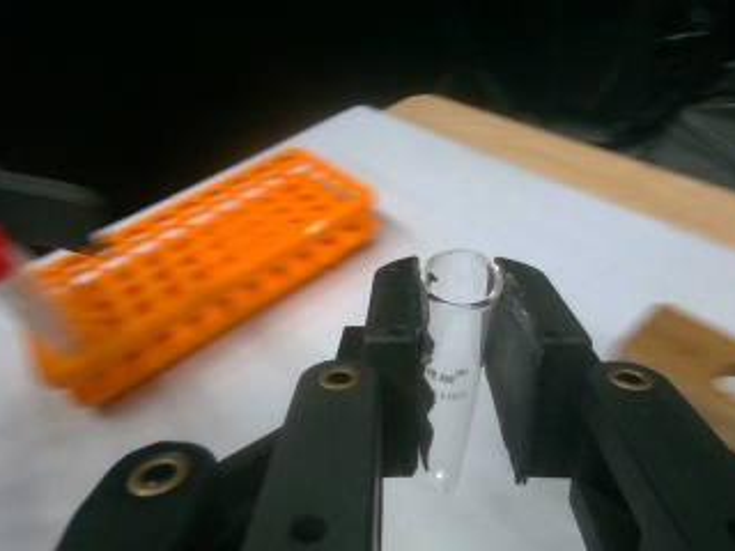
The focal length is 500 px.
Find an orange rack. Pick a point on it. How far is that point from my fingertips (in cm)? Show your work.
Where the fingertips would meet: pixel (445, 304), depth ≈ 11.2 cm
Orange rack: pixel (182, 272), depth ≈ 33.5 cm
Ahead = object depth − fingertip depth = 33.5 − 11.2 = 22.3 cm
Right of the fingertips ≈ -15.9 cm
Down from the fingertips ≈ -0.8 cm
Total distance = √(ahead² + right² + down²) = √(22.3² + (-15.9)² + (-0.8)²) = 27.4 cm
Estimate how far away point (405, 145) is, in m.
0.52
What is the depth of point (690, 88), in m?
1.69
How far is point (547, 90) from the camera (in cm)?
150.6
